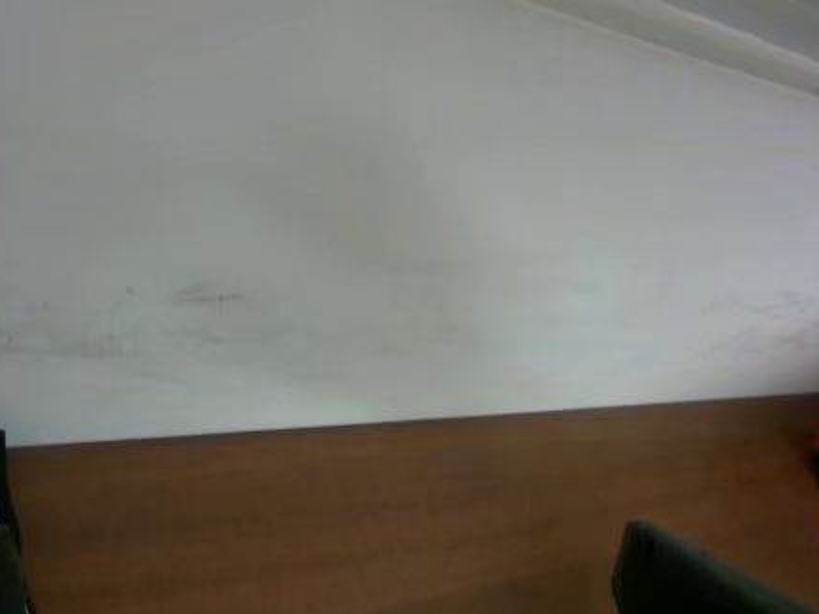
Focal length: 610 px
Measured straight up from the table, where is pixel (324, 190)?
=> 25.7 cm.
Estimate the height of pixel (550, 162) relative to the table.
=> 29.5 cm.
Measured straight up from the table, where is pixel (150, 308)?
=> 16.1 cm.
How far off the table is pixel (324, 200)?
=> 25.2 cm.
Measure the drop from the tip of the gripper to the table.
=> 34.3 cm.
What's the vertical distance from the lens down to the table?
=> 43.3 cm.
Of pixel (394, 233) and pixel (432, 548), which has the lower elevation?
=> Pixel (432, 548).
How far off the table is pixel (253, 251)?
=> 21.1 cm.
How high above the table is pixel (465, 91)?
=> 32.2 cm.
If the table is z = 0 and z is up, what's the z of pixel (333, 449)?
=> 0.0 cm.
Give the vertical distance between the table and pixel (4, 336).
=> 13.3 cm.
